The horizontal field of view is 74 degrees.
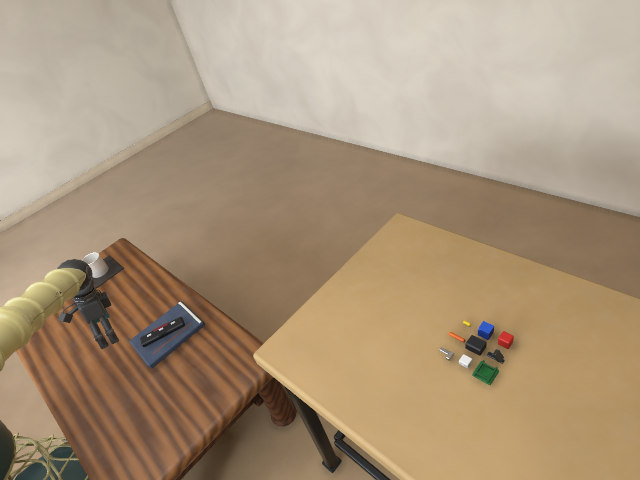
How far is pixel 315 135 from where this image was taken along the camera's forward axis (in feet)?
12.097

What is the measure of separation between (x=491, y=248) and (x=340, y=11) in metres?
2.138

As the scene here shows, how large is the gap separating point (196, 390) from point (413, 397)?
0.868 m

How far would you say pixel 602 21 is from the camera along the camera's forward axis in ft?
6.035

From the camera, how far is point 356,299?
122.9cm

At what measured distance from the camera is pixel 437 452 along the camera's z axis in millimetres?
882

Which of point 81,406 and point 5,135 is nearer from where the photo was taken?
point 81,406

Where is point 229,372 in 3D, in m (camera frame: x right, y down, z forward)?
(-0.330, 0.483, 1.543)

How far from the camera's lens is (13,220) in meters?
3.629

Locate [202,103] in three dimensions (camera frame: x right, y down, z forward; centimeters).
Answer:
(-126.5, -146.9, 455.3)

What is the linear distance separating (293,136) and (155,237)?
1.489 meters

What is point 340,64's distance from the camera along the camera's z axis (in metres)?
3.014

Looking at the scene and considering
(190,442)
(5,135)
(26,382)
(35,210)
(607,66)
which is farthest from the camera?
(35,210)

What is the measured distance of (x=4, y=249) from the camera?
337.9 centimetres

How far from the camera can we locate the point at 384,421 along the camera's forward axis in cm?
95.2

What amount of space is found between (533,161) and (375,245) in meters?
1.591

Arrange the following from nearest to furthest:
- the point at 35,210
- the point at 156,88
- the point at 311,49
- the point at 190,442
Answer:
the point at 190,442, the point at 311,49, the point at 35,210, the point at 156,88

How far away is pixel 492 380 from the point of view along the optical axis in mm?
962

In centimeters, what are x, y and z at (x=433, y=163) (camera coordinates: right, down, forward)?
(80.3, -54.1, 299.1)

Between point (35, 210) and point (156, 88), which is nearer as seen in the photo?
point (35, 210)

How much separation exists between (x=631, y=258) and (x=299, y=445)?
5.914ft

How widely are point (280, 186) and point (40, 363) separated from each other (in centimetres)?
191.3

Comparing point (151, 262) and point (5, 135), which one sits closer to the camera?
point (151, 262)
